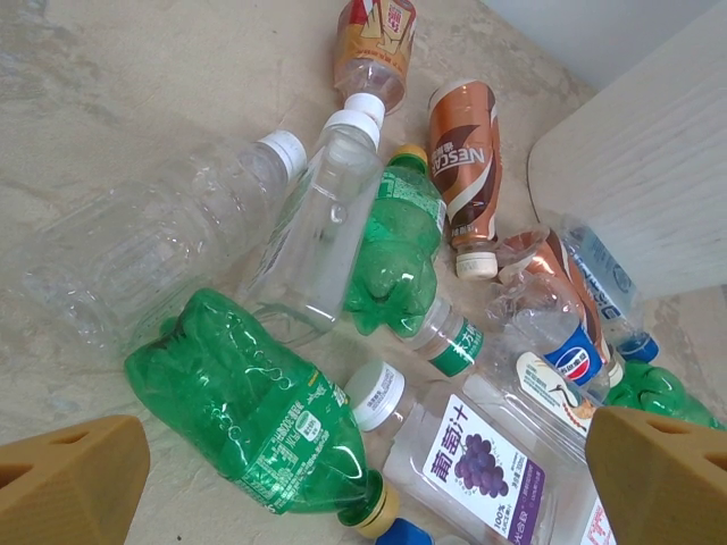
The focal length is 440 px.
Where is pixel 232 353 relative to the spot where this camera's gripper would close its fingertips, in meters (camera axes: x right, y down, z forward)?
(-0.059, 0.005, 0.110)

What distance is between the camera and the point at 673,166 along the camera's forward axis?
0.355 m

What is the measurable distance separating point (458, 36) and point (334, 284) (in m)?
0.418

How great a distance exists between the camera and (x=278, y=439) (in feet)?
0.686

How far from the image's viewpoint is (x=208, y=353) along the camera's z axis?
0.643 feet

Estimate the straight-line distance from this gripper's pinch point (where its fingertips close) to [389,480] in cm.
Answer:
19.7

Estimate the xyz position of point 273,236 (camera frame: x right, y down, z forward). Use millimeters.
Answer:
(-50, -19, 257)

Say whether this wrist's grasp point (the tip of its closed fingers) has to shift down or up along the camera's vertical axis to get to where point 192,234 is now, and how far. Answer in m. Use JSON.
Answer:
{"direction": "up", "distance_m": 0.050}

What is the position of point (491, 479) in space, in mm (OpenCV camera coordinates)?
(81, 128, 268)

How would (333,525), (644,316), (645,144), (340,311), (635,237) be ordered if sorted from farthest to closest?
(644,316) → (635,237) → (645,144) → (333,525) → (340,311)

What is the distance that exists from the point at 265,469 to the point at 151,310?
0.088 metres

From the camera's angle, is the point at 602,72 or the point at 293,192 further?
the point at 602,72

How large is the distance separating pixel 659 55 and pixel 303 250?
15.12 inches

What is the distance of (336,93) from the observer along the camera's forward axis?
0.368 meters

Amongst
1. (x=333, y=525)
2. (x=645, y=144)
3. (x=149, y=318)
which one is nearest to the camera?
(x=149, y=318)

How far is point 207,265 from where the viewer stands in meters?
0.209

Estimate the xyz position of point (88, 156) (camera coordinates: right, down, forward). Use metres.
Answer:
(-0.151, -0.063, 0.244)

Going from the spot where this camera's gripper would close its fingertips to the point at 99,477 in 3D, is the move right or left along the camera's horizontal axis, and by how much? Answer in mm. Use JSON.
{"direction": "left", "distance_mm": 49}

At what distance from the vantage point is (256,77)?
32.8cm

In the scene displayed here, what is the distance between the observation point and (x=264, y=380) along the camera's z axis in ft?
0.702

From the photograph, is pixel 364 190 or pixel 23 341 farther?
pixel 364 190

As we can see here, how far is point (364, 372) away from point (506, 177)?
0.293 metres

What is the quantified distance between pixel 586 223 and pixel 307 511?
1.181 ft

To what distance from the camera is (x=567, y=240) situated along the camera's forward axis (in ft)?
1.274

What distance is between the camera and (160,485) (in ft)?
0.693

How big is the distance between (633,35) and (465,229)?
48.6 centimetres

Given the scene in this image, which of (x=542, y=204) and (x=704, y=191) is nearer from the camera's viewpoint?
(x=704, y=191)
